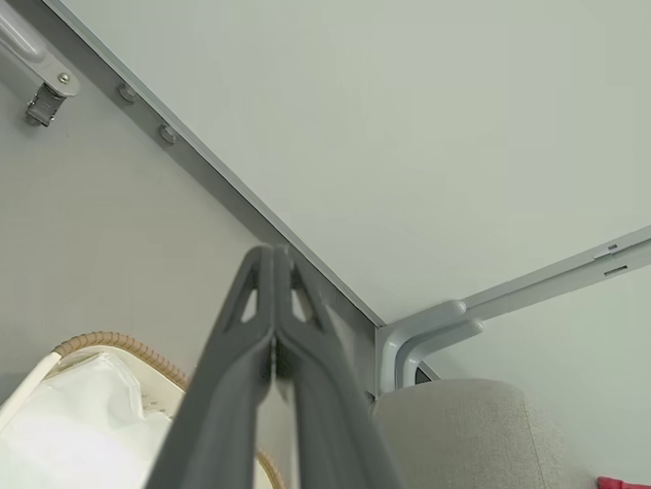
Q1. Taking depth into account, what's the distance between pixel <167, 166> and pixel <585, 311>?
[A] 14.8 in
[B] 140.2 in
[C] 31.2 in
[D] 66.2 in
A1. [C]

Q2. Ranking pixel <20, 332> and pixel <167, 166> by distance from the camera, which comes out farther?
[A] pixel <20, 332>
[B] pixel <167, 166>
A2. [B]

Q3. I need the actual distance from pixel <474, 369> to pixel <483, 375>, not the on-screen one.
[A] 1.7 in
[B] 1.1 in
A3. [B]

Q4. Need to know how much deeper pixel <585, 311> is than pixel <517, 33>.
[A] 26.7 in
[B] 12.4 in
[C] 57.7 in
A4. [B]

